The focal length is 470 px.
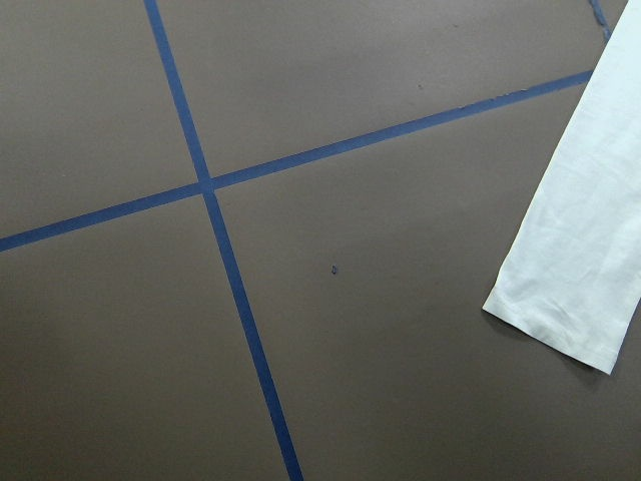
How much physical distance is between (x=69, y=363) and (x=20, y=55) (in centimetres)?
25.6

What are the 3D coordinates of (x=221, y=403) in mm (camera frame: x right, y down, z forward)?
(-77, 124, 360)

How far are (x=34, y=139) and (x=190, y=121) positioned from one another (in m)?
0.125

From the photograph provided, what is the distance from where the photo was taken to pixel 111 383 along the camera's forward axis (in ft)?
1.163

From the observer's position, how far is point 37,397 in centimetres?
34.8

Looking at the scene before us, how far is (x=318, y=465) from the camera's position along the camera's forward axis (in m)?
0.360

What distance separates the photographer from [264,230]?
1.256 feet

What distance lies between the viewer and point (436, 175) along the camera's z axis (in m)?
0.404

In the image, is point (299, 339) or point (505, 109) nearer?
point (299, 339)

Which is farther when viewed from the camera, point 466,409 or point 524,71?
point 524,71

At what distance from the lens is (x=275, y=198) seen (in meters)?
0.388

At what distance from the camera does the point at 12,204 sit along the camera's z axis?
1.203ft

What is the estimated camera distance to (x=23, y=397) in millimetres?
347

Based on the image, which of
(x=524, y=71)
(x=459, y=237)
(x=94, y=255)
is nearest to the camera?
(x=94, y=255)

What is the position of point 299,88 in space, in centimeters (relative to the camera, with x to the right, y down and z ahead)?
(-1.8, -13.4, 40.4)

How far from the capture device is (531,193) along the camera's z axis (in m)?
0.410

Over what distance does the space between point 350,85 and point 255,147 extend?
0.100 meters

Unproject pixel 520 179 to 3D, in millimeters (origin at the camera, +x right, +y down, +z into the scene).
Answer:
(176, -56, 411)

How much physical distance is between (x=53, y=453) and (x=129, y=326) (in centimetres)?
10.6

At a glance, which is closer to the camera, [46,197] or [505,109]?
[46,197]

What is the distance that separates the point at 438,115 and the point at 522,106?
0.080 metres

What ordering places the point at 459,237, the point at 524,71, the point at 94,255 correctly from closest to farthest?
the point at 94,255, the point at 459,237, the point at 524,71

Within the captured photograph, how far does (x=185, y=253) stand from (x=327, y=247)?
11.4cm
